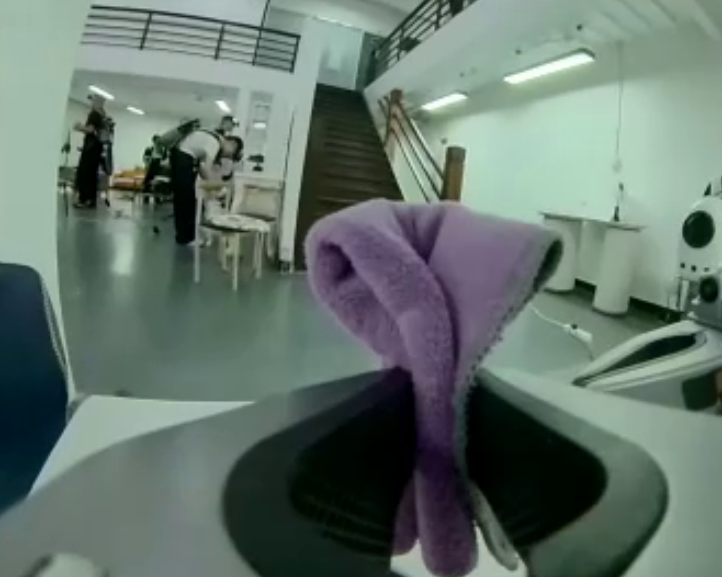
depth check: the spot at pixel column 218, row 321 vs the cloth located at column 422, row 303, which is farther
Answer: The spot at pixel column 218, row 321
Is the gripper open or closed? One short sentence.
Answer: The gripper is closed on the item between its fingers.
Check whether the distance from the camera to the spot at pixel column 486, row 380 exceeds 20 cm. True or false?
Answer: False
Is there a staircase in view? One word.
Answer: Yes
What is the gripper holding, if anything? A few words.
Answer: A purple cloth
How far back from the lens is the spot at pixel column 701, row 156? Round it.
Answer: 161 cm
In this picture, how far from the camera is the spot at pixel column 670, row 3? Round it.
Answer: 117 cm
